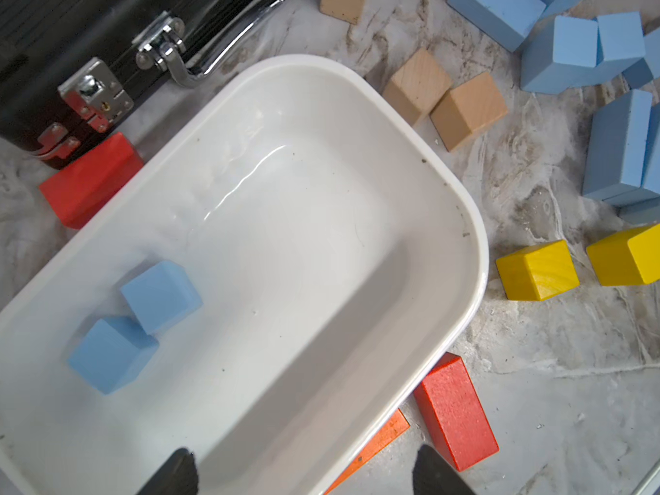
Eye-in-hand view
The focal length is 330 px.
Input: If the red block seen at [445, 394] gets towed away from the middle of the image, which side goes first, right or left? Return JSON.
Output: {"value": "right"}
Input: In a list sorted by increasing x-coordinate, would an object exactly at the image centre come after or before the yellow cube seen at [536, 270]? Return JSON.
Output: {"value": "before"}
